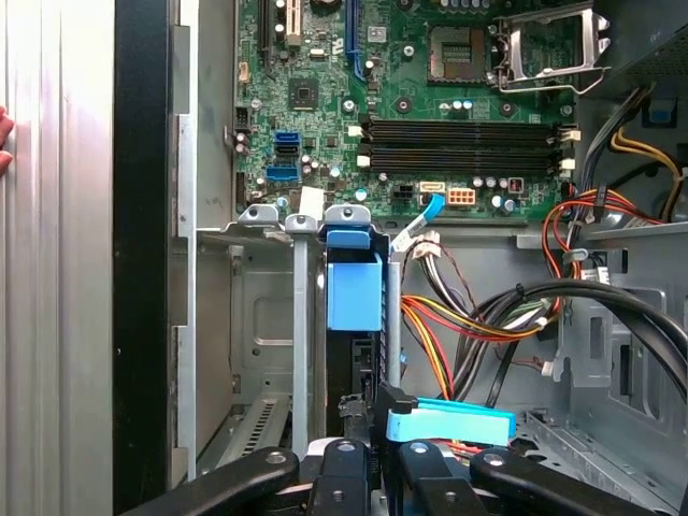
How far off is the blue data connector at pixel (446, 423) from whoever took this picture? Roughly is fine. Approximately 125 mm.
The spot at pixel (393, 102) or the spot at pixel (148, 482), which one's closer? The spot at pixel (148, 482).
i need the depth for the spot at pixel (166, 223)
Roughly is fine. Approximately 146 mm.
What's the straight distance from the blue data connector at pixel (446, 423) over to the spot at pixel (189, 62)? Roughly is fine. Approximately 151 mm.
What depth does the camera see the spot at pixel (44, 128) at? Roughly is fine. Approximately 318 mm.
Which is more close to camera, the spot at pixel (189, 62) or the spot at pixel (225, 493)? The spot at pixel (225, 493).
